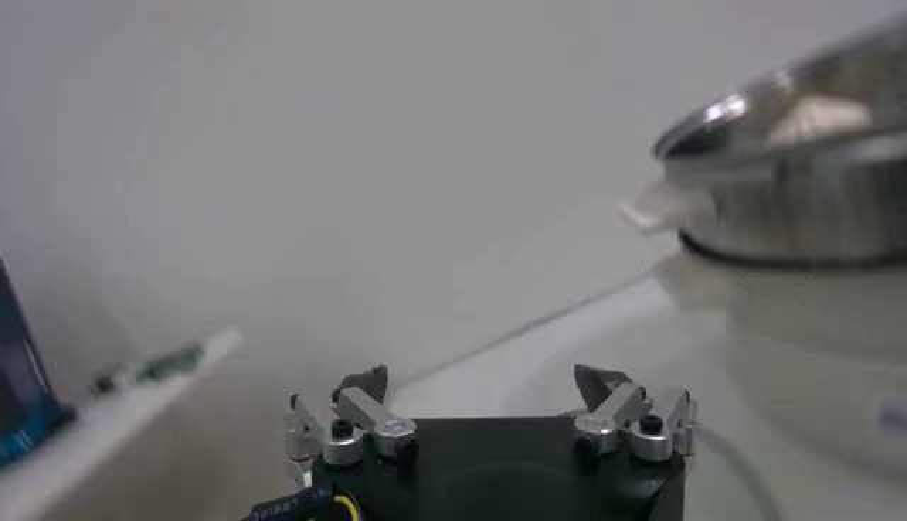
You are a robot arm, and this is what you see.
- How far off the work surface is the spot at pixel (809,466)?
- 0.0 cm
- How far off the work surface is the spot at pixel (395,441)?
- 22.3 cm
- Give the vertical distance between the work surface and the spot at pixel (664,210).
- 19.1 cm
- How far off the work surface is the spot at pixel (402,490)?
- 21.8 cm
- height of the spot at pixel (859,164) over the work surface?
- 19.9 cm
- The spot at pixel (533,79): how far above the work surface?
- 31.8 cm
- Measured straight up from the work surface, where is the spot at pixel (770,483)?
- 0.0 cm
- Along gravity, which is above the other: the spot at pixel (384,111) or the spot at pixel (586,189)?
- the spot at pixel (384,111)
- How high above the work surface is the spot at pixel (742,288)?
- 12.9 cm
